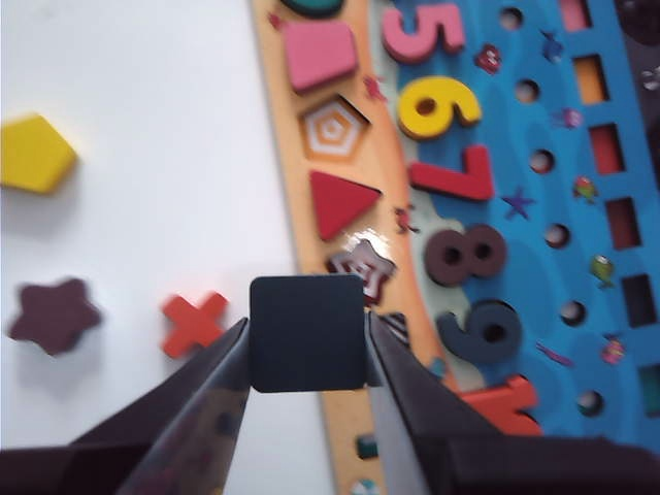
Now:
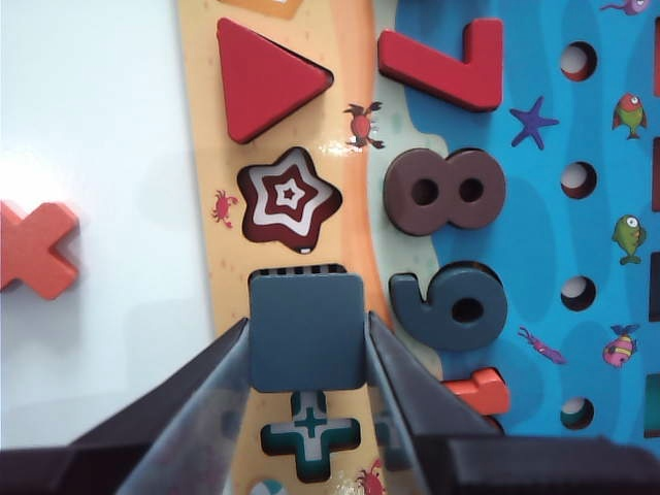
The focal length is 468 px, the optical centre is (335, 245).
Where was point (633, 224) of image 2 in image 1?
[603, 261]
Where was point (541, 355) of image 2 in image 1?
[554, 361]
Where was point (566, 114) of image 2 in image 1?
[540, 195]
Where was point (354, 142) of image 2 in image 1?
[400, 231]
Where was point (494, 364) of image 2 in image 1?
[520, 371]
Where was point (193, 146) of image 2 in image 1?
[298, 247]
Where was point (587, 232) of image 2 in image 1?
[570, 270]
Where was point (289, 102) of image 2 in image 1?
[357, 213]
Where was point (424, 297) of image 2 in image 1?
[461, 328]
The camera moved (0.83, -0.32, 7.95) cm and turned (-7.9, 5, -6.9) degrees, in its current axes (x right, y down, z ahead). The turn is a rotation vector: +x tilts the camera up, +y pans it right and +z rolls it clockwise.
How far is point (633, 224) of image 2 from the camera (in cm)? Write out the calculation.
Match in image 1: (603, 261)
Lens distortion: small
Without the rotation = (603, 261) rotated by (7.9, -5, 6.9) degrees = (551, 226)
Parallax in x = 551 - 633 = -82 px
Pixels from centre = 551 - 335 = 216 px
Depth = (focal length · move right - pixels from centre · move ahead) / parallax = (468 · 0.83 - 216 · 7.95) / (-82) = (388.44 - 1717.2) / (-82) = -1328.76 / (-82) = 16.2 cm
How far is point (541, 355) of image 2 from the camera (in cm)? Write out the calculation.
Match in image 1: (554, 361)
Lens distortion: small
Without the rotation = (554, 361) rotated by (7.9, -5, 6.9) degrees = (490, 313)
Parallax in x = 490 - 541 = -51 px
Pixels from centre = 490 - 335 = 155 px
Depth = (focal length · move right - pixels from centre · move ahead) / parallax = (468 · 0.83 - 155 · 7.95) / (-51) = (388.44 - 1232.25) / (-51) = -843.81 / (-51) = 16.5 cm
